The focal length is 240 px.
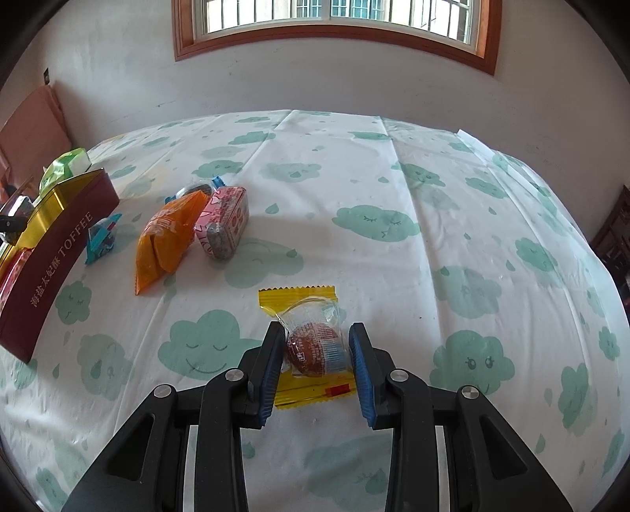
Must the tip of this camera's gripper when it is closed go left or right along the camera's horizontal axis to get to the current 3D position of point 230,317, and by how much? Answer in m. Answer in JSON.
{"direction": "left", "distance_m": 0.052}

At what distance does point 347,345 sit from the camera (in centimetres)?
10.7

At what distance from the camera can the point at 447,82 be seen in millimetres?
712

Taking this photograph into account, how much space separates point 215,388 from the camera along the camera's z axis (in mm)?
67

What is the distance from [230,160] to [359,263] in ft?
0.713

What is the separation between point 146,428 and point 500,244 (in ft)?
0.903

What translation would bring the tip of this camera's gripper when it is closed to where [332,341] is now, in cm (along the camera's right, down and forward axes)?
(0.6, -0.3, -2.6)

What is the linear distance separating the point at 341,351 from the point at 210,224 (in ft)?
0.360

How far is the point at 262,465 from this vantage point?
3.31 inches

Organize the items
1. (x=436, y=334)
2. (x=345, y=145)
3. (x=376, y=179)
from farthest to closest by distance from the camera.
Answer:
1. (x=345, y=145)
2. (x=376, y=179)
3. (x=436, y=334)

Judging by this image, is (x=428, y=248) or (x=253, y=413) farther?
(x=428, y=248)

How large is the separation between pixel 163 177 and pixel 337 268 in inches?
10.06

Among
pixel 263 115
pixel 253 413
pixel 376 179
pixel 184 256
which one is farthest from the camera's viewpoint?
pixel 263 115

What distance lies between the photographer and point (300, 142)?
30.2 cm

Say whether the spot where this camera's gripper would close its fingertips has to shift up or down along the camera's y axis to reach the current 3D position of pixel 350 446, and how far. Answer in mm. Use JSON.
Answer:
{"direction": "down", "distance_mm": 49}

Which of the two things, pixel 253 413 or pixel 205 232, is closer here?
pixel 253 413

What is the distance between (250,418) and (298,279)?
0.332ft

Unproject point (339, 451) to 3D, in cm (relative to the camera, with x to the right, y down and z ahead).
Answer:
(1.1, 8.7, 9.0)

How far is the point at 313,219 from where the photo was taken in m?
0.194

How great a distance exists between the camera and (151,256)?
5.44 inches

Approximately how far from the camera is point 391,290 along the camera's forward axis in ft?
0.493

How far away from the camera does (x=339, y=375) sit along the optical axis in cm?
10.3

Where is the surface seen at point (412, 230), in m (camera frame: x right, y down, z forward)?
(0.079, -0.030, 0.188)

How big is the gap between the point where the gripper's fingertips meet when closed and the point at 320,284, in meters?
0.035

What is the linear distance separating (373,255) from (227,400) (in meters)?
0.136

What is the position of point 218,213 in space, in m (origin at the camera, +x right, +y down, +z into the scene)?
(-0.064, -0.035, 0.149)

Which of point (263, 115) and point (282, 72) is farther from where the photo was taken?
point (282, 72)
